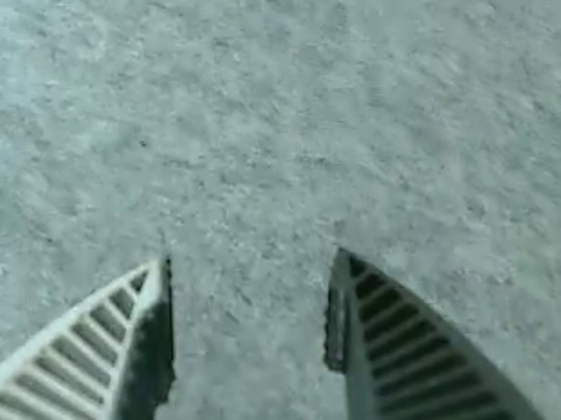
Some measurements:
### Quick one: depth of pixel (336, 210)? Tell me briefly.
I'd say 25.5 cm.

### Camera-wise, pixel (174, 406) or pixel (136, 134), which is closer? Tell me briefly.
Pixel (174, 406) is in front.

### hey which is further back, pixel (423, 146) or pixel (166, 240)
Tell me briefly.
I'd go with pixel (423, 146).

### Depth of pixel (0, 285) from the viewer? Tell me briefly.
Somewhere near 21.1 cm.

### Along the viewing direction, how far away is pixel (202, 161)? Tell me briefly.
The depth is 25.2 cm.

